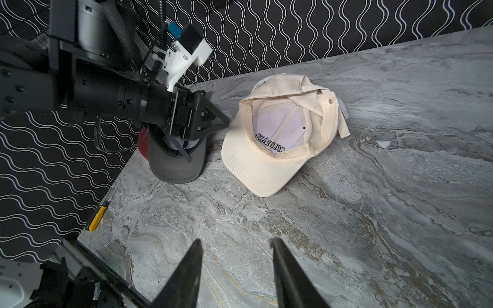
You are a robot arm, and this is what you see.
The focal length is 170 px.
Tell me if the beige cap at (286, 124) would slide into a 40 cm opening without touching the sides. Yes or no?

Yes.

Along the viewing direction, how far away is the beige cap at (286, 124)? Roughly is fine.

Estimated at 38 cm.

